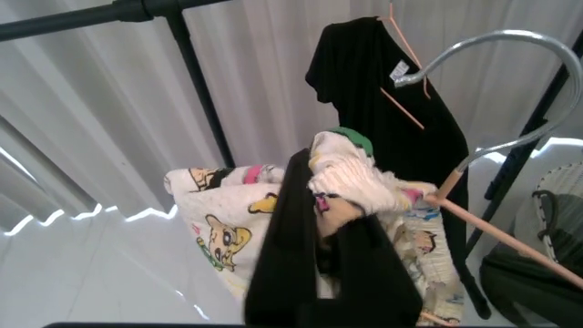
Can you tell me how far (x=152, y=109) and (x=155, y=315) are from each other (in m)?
0.838

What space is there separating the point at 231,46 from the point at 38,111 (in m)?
0.778

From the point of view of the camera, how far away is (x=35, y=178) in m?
1.392

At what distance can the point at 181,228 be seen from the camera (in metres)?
1.474

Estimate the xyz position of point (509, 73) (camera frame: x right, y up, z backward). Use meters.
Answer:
(0.910, 0.382, -1.205)

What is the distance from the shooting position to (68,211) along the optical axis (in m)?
1.569

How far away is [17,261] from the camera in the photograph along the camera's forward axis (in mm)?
1453

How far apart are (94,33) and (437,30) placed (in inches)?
45.38

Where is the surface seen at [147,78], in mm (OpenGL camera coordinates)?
(-511, 316, -1065)

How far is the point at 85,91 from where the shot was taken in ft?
3.470

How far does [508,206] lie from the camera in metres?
1.102

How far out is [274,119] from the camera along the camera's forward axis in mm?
1269

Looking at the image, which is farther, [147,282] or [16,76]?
[147,282]

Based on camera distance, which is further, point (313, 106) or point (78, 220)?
point (78, 220)

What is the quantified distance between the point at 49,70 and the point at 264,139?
2.643 feet

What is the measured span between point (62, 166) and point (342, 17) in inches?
52.92

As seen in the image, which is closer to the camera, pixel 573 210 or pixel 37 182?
pixel 573 210

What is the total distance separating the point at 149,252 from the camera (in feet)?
4.606

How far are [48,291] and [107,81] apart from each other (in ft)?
3.316

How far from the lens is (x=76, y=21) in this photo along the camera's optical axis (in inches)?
17.78

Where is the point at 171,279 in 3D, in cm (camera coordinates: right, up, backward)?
(-51.7, -50.1, -130.6)
